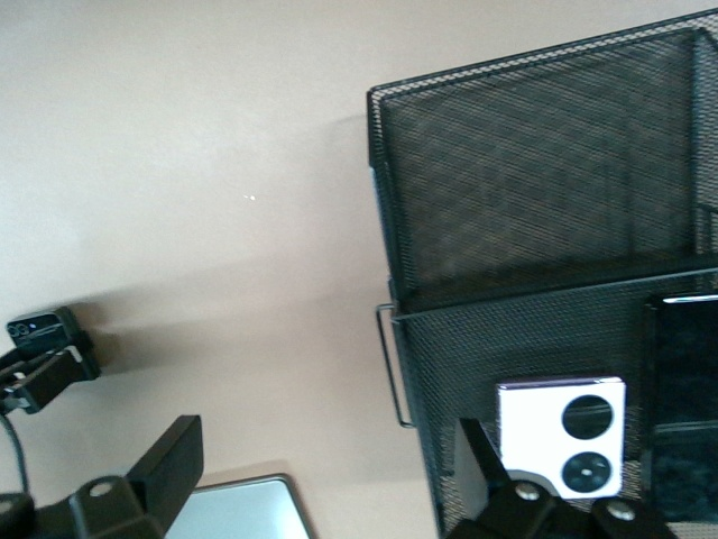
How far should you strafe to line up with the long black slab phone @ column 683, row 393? 20.5 centimetres to the right
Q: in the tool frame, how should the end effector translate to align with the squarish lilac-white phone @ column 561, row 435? 13.8 centimetres to the right, 5.7 centimetres down
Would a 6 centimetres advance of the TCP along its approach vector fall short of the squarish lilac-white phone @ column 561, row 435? Yes
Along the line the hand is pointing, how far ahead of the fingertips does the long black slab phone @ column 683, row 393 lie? 9.1 centimetres
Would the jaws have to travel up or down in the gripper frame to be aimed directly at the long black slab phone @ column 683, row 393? Down
